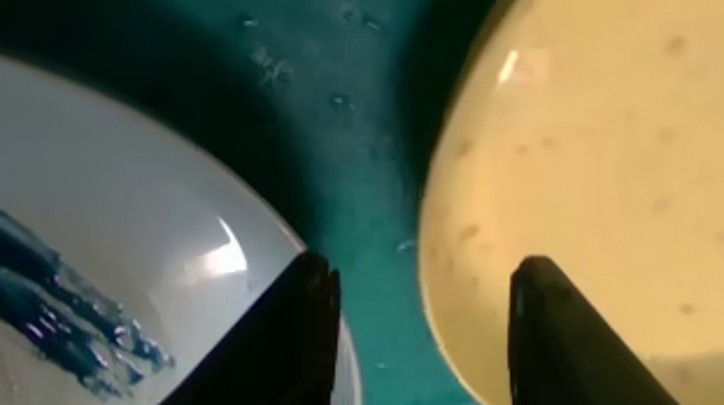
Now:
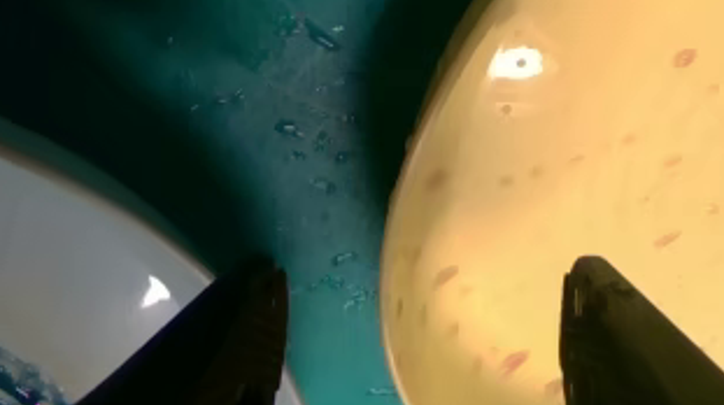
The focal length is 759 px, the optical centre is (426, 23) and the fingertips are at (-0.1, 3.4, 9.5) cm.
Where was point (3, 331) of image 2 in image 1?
[94, 272]
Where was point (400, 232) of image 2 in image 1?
[434, 195]
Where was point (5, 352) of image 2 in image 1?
[95, 290]
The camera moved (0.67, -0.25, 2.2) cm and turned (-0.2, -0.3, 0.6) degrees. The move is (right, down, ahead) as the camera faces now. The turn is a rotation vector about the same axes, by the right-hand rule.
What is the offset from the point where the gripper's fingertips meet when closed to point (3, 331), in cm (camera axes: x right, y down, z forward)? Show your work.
Match in image 1: (94, 272)
Lens distortion: small
Corrected for the turn = (94, 272) rotated by (0.2, 0.3, -0.6) degrees = (102, 272)
Parallax in x = 102 - 3 = 99 px
Pixels from centre = 102 - 426 = -324 px
Depth = (focal length · move right - pixels from centre · move ahead) / parallax = (759 · 0.67 - (-324) · 2.2) / 99 = (508.53 - (-712.8)) / 99 = 1221.33 / 99 = 12.3 cm
Right of the camera = (x - centre x) · depth / focal length = (3 - 426) · 12.3 / 759 = -6.9 cm
Down from the camera = (y - centre y) · depth / focal length = (331 - 23) · 12.3 / 759 = 5.0 cm
From the fingertips = (right, down, depth) - fingertips = (-6.9, 5.0, 12.3) - (-0.1, 3.4, 9.5) = (-6.8, 1.6, 2.8) cm
Between the fingers? no
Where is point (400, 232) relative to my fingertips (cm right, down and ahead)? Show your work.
Match in image 1: (434, 195)
Lens distortion: small
Corrected for the turn = (434, 195) rotated by (0.2, 0.3, -0.6) degrees = (440, 192)
Parallax in x = 440 - 400 = 40 px
Pixels from centre = 440 - 426 = 14 px
Depth = (focal length · move right - pixels from centre · move ahead) / parallax = (759 · 0.67 - 14 · 2.2) / 40 = (508.53 - 30.8) / 40 = 477.73 / 40 = 11.9 cm
Right of the camera = (x - centre x) · depth / focal length = (400 - 426) · 11.9 / 759 = -0.4 cm
Down from the camera = (y - centre y) · depth / focal length = (232 - 23) · 11.9 / 759 = 3.3 cm
From the fingertips = (right, down, depth) - fingertips = (-0.4, 3.3, 11.9) - (-0.1, 3.4, 9.5) = (-0.3, -0.1, 2.4) cm
Between the fingers? no
